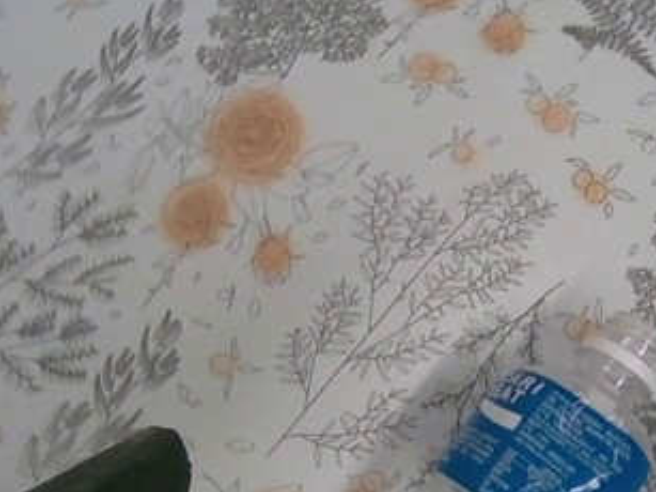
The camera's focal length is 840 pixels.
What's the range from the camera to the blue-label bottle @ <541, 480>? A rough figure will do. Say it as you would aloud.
Twenty-six centimetres
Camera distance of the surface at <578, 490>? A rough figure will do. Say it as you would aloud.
Twenty-six centimetres
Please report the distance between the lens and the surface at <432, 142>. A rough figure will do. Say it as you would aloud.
Thirty-six centimetres
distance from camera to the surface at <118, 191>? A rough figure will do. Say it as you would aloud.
Thirty-seven centimetres
